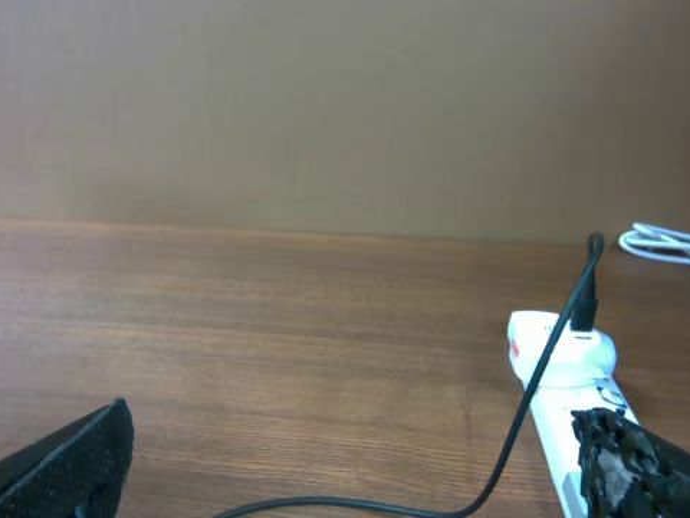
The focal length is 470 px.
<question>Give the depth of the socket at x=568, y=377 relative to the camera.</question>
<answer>322 millimetres</answer>
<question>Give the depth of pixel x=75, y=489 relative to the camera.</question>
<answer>78 millimetres</answer>
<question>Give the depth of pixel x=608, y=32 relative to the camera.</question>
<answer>502 millimetres</answer>
